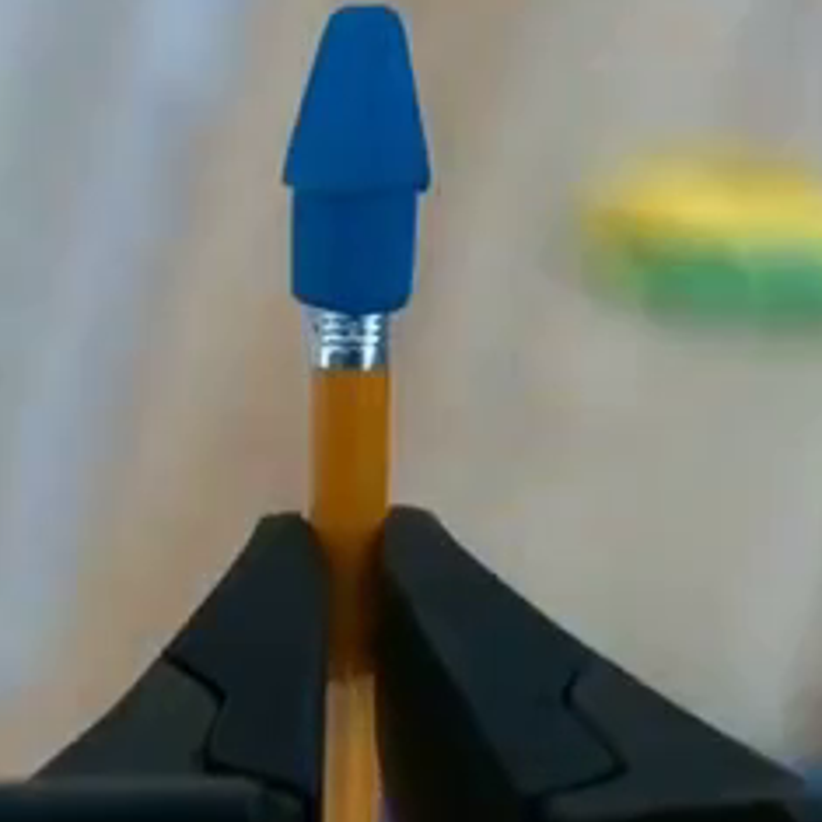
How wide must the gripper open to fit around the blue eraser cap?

0.4 in

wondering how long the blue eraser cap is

1.0 in

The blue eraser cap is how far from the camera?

3.6 in

